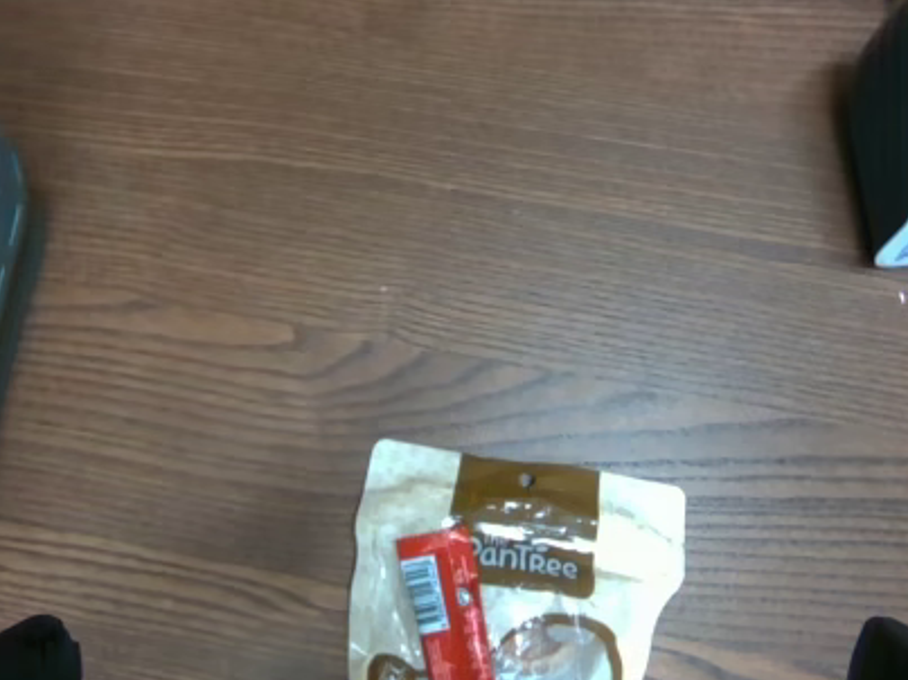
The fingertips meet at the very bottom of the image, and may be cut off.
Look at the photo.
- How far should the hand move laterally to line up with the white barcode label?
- Looks like 15 mm left.
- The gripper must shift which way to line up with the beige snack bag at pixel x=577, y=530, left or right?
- The beige snack bag? right.
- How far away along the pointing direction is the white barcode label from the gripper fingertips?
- The white barcode label: 190 mm.
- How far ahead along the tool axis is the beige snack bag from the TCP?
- About 214 mm, forward only.
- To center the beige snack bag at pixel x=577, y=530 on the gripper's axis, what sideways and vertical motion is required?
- Move the gripper 59 mm right and 135 mm down.
